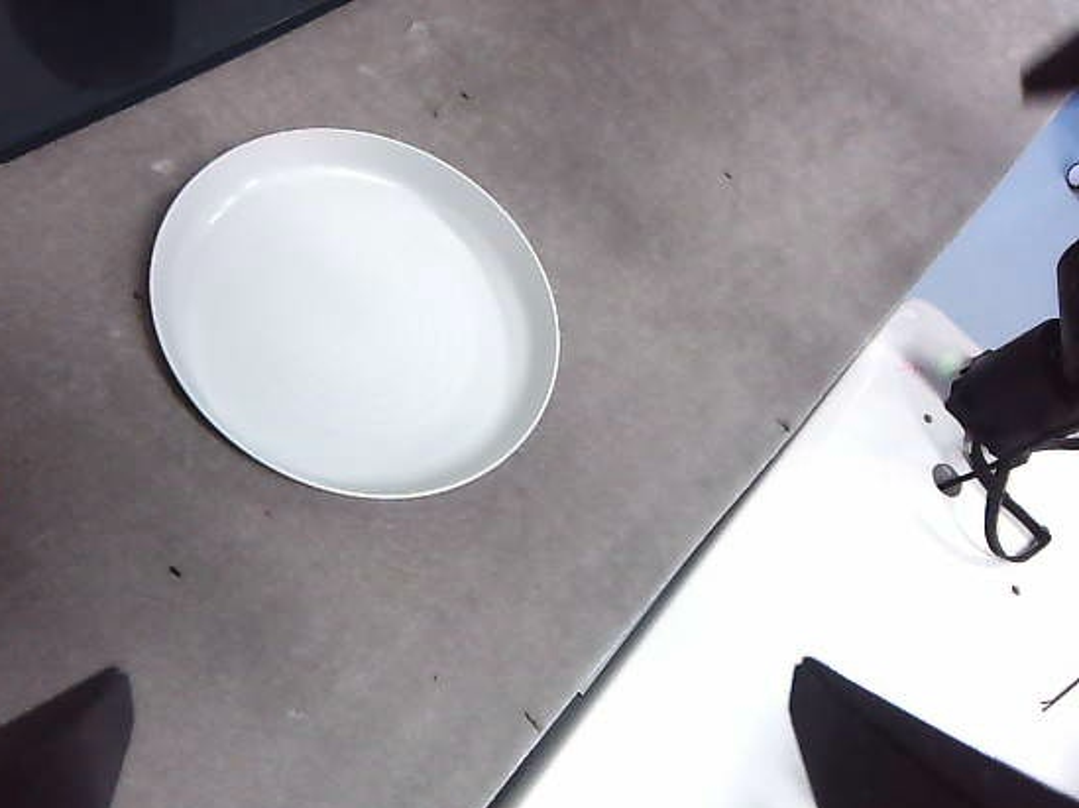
the plate width (cm): 18.7
